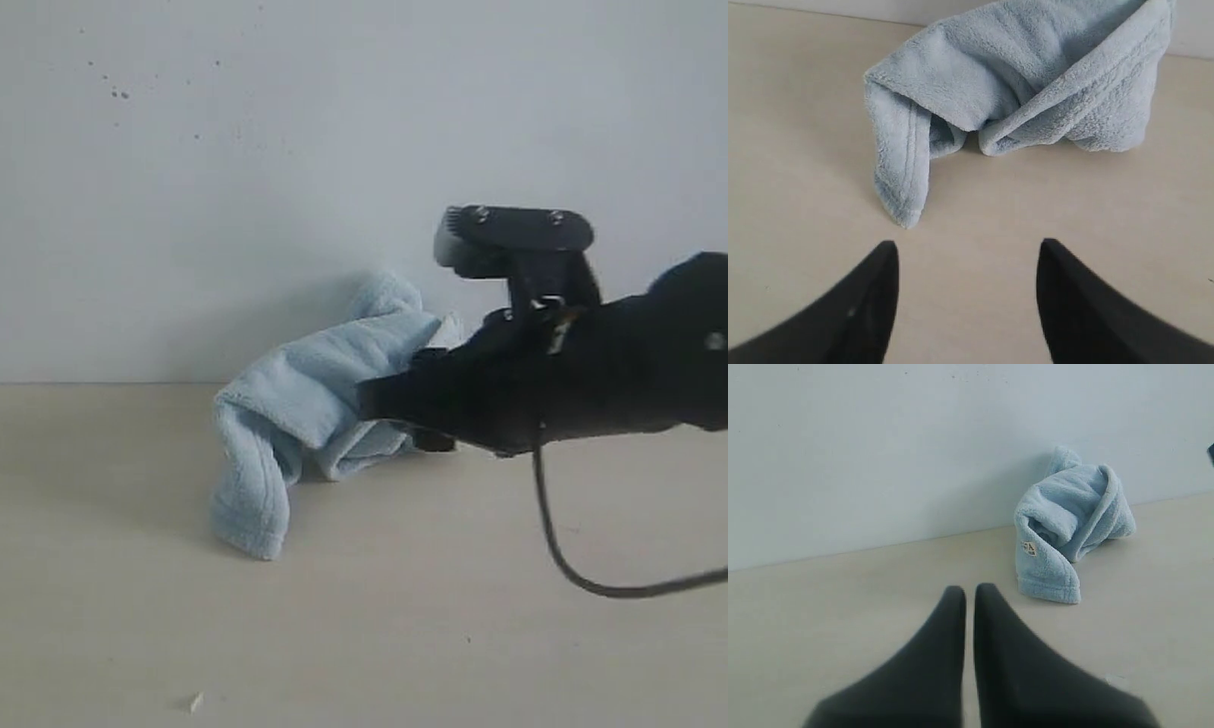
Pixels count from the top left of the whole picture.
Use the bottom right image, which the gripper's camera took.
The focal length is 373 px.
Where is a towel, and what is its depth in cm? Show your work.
Pixel: (1069, 532)
Edge pixels: (1022, 593), (1110, 467)
Span in pixels = sqrt((1110 - 1022)**2 + (593 - 467)**2) = 154 px
Physical span ~ 22.3 cm
Distance = focal length * physical span / span in pixels = 373 * 22.3 / 154 = 54.0 cm
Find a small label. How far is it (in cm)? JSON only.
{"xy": [1029, 549], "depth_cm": 49.1}
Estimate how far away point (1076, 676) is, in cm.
6.6
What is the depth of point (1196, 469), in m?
0.777
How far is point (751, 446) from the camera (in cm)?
58.2
